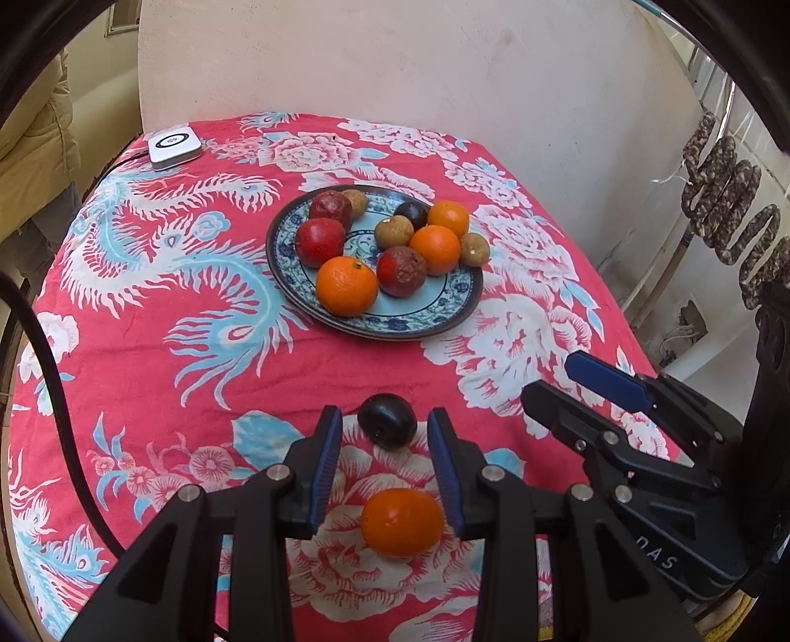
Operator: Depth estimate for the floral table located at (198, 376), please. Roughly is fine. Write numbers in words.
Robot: one hundred thirty-four millimetres
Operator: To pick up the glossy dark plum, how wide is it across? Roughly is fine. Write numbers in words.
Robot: twenty-eight millimetres
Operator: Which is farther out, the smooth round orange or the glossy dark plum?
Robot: the glossy dark plum
